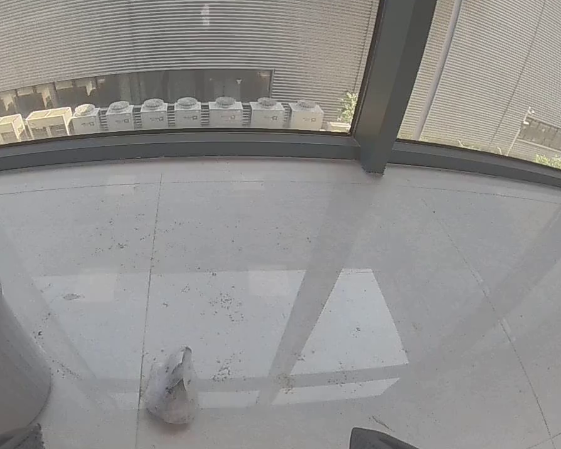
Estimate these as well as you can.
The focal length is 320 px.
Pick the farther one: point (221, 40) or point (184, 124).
Point (184, 124) is deeper.
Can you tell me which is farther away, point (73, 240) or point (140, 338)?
Point (73, 240) lies farther out.
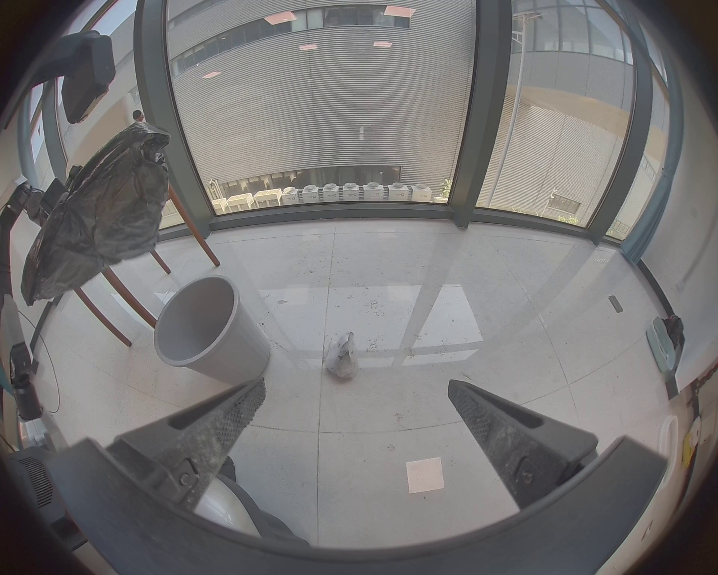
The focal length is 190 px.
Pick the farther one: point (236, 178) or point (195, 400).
Point (236, 178) is deeper.
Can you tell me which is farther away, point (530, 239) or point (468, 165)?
Point (530, 239) lies farther out.
